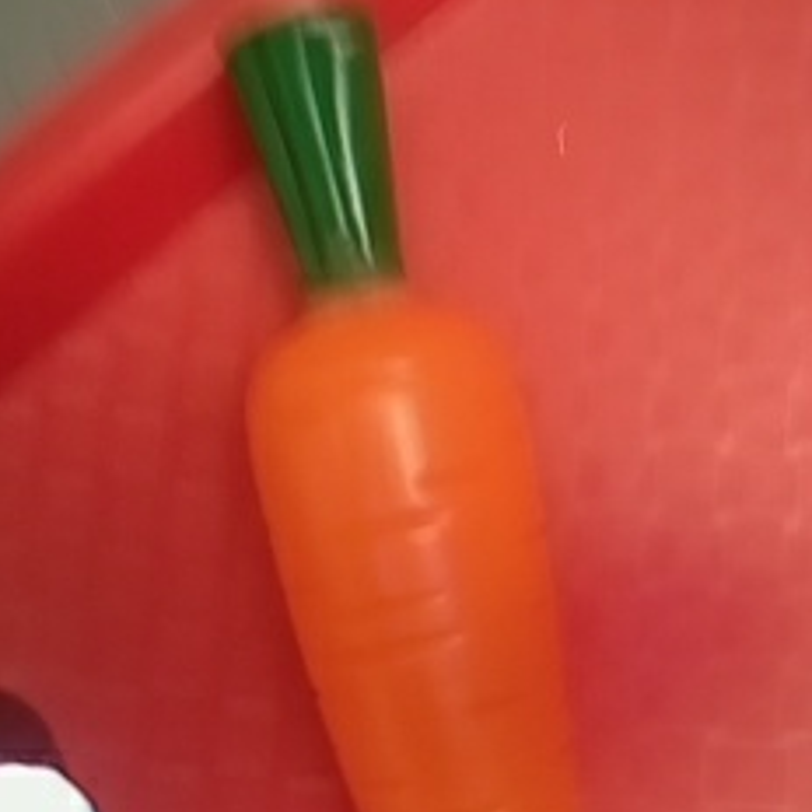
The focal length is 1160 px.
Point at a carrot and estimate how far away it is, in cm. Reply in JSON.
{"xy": [386, 400], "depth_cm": 11.5}
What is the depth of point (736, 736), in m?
0.128
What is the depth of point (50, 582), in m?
0.133
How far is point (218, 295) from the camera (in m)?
0.137
